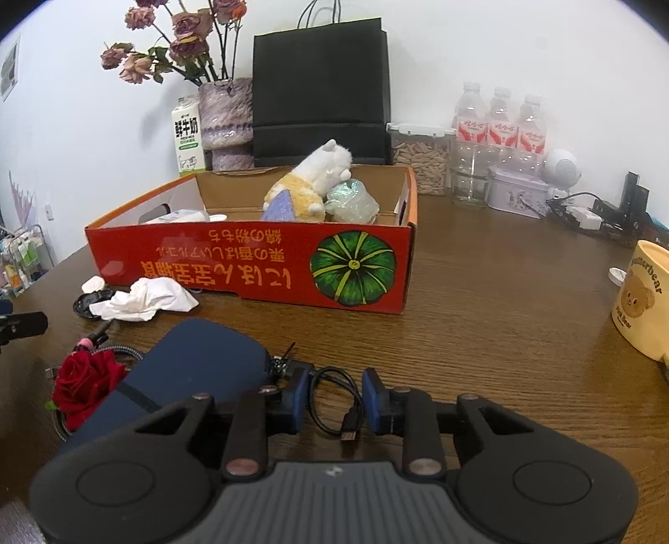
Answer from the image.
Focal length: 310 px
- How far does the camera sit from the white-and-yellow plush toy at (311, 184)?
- 0.337 m.
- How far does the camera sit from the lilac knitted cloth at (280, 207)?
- 0.284 m.
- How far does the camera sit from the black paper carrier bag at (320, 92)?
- 0.454 m.
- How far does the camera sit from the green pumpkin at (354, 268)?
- 0.210 m.
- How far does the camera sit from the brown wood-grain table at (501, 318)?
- 0.223 m.
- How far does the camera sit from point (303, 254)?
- 0.211 m.
